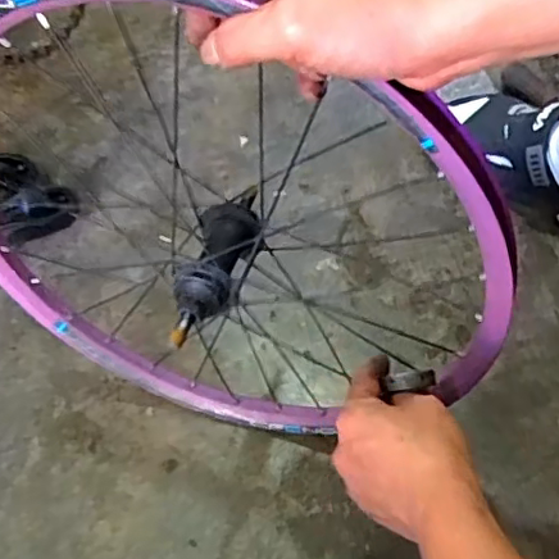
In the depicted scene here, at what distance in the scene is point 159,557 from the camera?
0.619 meters

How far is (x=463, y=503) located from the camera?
1.195 ft

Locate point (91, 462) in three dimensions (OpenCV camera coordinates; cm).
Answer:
(-17.1, 16.8, 67.0)

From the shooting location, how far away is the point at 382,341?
0.705 meters

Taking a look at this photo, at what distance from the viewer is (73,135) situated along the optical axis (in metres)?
0.859

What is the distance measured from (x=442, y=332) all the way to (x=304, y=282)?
0.150 m

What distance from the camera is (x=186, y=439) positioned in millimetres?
670

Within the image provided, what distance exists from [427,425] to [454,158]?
158mm

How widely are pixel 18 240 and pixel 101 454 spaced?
0.238m

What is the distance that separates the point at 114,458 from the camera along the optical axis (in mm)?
671

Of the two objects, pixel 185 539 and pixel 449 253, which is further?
pixel 449 253

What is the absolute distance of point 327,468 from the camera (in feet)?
2.116

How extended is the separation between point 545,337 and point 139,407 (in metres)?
0.404

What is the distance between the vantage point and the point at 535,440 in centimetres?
64.4

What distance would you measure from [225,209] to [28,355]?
314mm

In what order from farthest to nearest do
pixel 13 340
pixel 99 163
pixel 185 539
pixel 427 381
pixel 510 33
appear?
pixel 99 163, pixel 13 340, pixel 185 539, pixel 427 381, pixel 510 33

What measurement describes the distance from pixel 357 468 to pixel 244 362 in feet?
0.902

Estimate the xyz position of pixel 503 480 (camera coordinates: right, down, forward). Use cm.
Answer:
(20.2, 18.1, 62.6)

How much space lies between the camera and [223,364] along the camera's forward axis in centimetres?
70.3

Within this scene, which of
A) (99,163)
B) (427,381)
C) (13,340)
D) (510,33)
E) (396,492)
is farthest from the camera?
(99,163)

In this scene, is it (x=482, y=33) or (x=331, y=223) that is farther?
(x=331, y=223)

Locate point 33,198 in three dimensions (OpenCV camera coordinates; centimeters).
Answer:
(-25.6, -8.4, 78.6)

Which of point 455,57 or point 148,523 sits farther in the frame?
point 148,523
